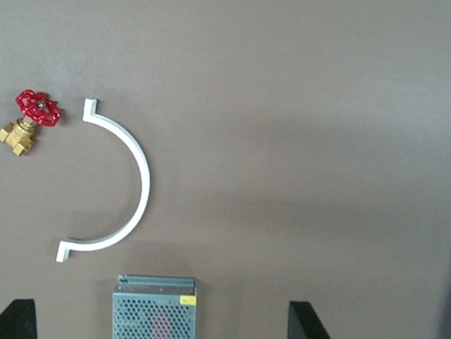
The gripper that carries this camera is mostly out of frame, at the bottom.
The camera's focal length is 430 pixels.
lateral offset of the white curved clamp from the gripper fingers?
Left by 10cm
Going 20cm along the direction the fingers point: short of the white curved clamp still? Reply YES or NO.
YES
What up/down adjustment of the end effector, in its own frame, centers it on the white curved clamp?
Up by 9cm
